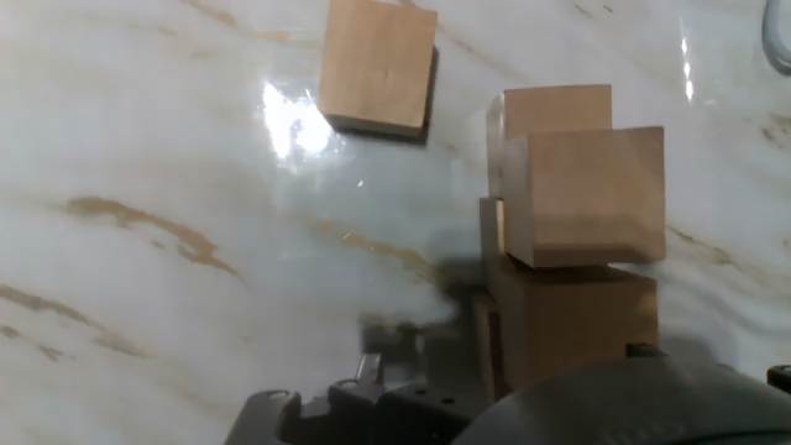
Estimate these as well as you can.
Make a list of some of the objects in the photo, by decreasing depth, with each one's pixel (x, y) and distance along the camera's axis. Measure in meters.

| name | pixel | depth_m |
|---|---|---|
| wooden block | [486, 312] | 0.318 |
| wooden block | [513, 114] | 0.298 |
| wooden block | [377, 62] | 0.295 |
| wooden block | [554, 322] | 0.255 |
| wooden block | [586, 198] | 0.244 |

